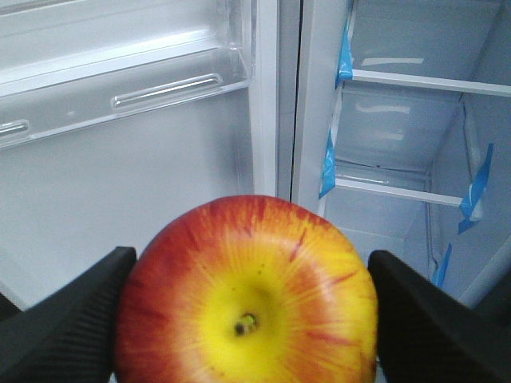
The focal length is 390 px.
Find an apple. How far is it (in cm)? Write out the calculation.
Pixel: (249, 291)
Endpoints: (123, 289), (374, 289)
Apparent size = 374 - 123 = 251 px
Physical size ≈ 6.3 cm
Distance from the camera = focal length * physical size / apparent size = 390 * 6.3 / 251 = 9.8 cm
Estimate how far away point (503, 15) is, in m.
0.800
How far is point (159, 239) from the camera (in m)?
0.105
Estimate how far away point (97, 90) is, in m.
0.297
